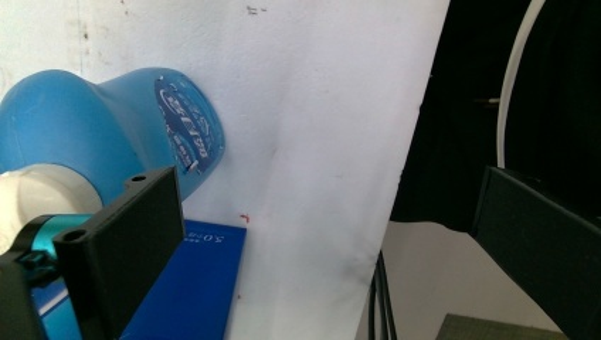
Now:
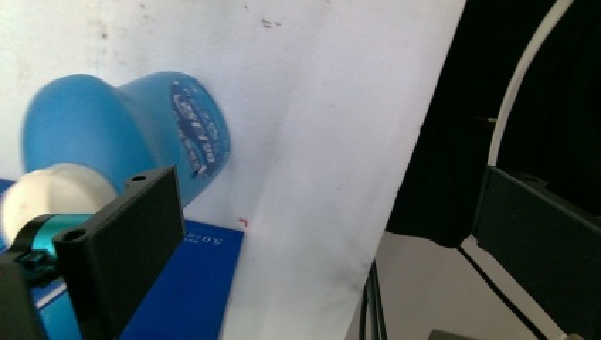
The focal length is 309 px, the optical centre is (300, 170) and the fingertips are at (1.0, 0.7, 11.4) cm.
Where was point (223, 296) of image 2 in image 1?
[227, 295]
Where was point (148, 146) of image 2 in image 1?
[130, 143]
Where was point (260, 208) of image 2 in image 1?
[261, 204]
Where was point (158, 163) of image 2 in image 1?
[143, 160]
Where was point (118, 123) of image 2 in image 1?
[96, 121]
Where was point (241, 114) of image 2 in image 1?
[234, 106]
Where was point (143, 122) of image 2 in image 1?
[126, 119]
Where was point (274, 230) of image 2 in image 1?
[277, 225]
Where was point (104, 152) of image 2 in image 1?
[82, 151]
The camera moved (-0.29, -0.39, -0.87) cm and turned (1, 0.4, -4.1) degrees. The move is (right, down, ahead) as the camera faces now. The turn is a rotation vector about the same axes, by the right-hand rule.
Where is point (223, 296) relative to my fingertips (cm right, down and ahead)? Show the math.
Match in image 1: (227, 295)
Lens distortion: small
Corrected for the turn = (227, 295) rotated by (-1, -0.4, 4.1) degrees = (215, 296)
Shift in x = 215 - 223 = -8 px, too small to triangulate
Depth by eye: about 22.5 cm
Right of the camera: about -5.7 cm
Down from the camera: about 9.3 cm
From the fingertips = (right, down, depth) - fingertips = (-5.7, 9.3, 22.5) - (1.0, 0.7, 11.4) = (-6.7, 8.6, 11.1) cm
Is that point where the fingertips would close? no
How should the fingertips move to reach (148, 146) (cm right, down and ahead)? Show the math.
Match in image 1: (130, 143)
Lens distortion: small
Corrected for the turn = (130, 143) rotated by (-1, -0.4, 4.1) degrees = (130, 136)
Shift in x = 130 - 148 = -18 px
Pixels from centre = 130 - 300 = -170 px
Depth = (focal length * move right - pixels from centre * move ahead) / shift = (309 * (-0.29) - (-170) * (-0.87)) / (-18) = (-89.61 - 147.9) / (-18) = -237.51 / (-18) = 13.2 cm
Right of the camera = (x - centre x) * depth / focal length = (148 - 300) * 13.2 / 309 = -6.5 cm
Down from the camera = (y - centre y) * depth / focal length = (146 - 170) * 13.2 / 309 = -1.0 cm
From the fingertips = (right, down, depth) - fingertips = (-6.5, -1.0, 13.2) - (1.0, 0.7, 11.4) = (-7.5, -1.7, 1.8) cm
Is that point where the fingertips would close? no
